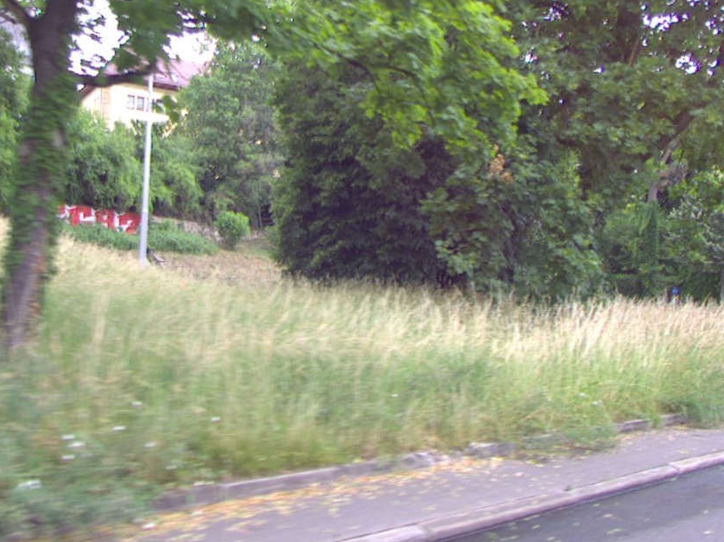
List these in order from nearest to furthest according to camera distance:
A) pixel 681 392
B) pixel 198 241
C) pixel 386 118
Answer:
1. pixel 681 392
2. pixel 386 118
3. pixel 198 241

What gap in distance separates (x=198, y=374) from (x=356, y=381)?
1643 millimetres

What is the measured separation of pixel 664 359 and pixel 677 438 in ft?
6.29

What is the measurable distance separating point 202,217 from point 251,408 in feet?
196

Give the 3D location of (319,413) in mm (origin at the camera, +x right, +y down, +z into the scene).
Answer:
(-413, 1289, 8134)

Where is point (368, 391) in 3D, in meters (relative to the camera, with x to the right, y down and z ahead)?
(0.05, 1.14, 8.65)

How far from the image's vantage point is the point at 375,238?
28.8 metres

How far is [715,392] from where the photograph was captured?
12.4m

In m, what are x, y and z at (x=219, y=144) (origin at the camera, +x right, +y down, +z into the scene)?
(-11.30, -9.61, 67.54)

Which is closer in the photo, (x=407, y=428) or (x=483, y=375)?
(x=407, y=428)

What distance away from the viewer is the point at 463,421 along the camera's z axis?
889 cm

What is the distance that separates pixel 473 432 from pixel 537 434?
3.23ft

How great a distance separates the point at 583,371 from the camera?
10.5 m

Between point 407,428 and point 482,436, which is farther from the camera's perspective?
point 482,436

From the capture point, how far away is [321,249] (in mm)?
28920

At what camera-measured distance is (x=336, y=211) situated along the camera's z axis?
1182 inches

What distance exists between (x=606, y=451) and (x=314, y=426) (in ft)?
11.5

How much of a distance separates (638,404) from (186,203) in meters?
56.3

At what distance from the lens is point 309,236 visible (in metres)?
31.0

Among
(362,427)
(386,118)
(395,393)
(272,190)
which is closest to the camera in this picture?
(362,427)

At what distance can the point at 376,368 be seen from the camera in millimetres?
8860

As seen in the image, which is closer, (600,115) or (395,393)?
(395,393)

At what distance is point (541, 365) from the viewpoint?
11.1 m
